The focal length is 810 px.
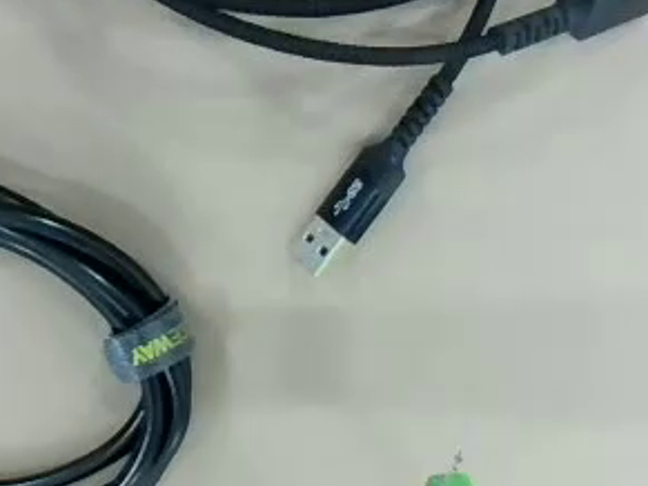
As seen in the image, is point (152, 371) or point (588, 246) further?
point (588, 246)

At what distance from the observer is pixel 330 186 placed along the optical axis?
0.20 m

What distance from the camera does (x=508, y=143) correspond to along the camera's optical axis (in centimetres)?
20.6

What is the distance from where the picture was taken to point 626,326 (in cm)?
21.6

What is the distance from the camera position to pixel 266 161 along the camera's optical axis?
20.3 centimetres

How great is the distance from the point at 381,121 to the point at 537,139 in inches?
1.63

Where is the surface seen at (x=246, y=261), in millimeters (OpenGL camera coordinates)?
(-20, -5, -207)

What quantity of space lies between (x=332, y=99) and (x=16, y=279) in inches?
3.79

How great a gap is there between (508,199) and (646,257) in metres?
0.04

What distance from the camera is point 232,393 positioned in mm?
213

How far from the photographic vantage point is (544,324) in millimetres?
214

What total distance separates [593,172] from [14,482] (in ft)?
0.60

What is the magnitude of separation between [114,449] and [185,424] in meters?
0.02

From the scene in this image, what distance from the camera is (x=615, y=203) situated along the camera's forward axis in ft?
0.69

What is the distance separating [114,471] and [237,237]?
0.07m

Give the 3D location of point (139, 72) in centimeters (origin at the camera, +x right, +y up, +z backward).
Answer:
(-4.6, 4.4, -19.8)

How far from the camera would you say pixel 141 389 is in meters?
0.20

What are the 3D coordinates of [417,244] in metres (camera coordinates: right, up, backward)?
(0.024, 0.000, -0.209)

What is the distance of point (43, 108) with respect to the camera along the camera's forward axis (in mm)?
198
